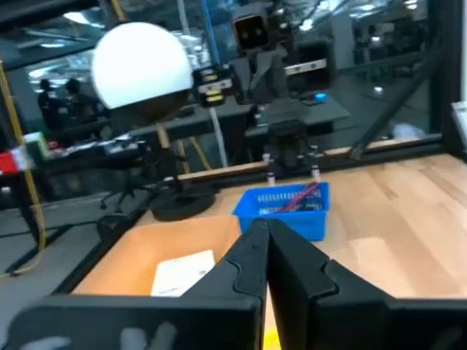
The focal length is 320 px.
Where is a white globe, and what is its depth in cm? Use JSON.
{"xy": [140, 64], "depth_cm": 59.2}
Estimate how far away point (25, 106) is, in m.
3.66
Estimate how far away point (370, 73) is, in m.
3.05
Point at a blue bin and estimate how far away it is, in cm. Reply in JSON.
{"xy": [263, 200], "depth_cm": 59.0}
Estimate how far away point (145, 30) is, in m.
0.61
